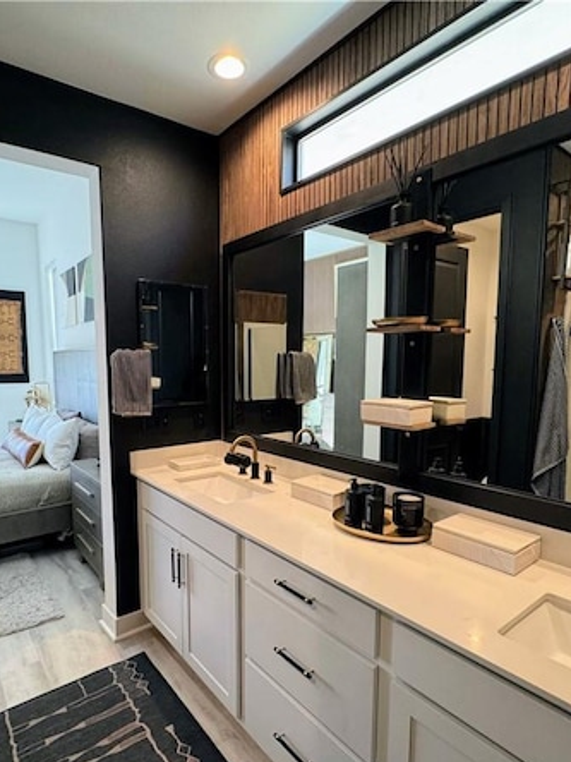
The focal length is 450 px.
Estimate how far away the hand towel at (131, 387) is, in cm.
218.6
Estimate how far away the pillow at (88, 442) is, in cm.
356.6
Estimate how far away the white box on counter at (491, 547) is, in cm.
130.7
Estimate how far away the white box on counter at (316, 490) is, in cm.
185.1
